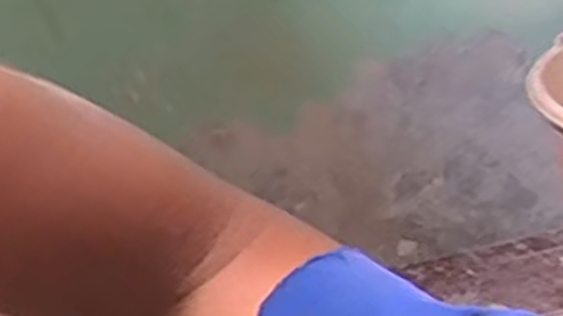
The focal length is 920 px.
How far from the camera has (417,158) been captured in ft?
3.761

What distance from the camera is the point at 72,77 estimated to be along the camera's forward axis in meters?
1.015

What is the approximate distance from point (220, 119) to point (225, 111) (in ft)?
0.038

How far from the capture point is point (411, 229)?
122.9cm

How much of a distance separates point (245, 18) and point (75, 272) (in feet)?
2.293

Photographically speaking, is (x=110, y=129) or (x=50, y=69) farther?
(x=50, y=69)

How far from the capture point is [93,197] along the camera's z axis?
1.033 ft

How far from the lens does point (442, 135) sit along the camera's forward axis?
112.8cm

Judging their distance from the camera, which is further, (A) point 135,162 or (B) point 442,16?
(B) point 442,16

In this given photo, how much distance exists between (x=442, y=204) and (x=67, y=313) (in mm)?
900

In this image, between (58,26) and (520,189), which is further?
(520,189)

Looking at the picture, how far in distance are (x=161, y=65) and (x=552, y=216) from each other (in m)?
0.567

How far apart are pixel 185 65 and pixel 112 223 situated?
722 millimetres

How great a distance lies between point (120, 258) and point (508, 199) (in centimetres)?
94.2

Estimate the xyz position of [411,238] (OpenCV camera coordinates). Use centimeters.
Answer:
(17.6, 11.0, 124.4)

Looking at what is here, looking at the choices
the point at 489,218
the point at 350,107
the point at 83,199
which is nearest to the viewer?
the point at 83,199

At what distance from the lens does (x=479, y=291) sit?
3.201 ft

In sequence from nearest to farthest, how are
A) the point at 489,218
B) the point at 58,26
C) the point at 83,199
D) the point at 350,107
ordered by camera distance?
the point at 83,199
the point at 58,26
the point at 350,107
the point at 489,218

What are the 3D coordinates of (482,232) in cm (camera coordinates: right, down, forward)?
(27.1, 10.1, 123.5)

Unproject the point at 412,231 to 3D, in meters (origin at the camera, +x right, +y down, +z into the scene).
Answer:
(0.176, 0.098, 1.231)

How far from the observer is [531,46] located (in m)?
1.052

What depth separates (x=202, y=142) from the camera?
3.605 feet

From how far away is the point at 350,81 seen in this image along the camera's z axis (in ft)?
3.538
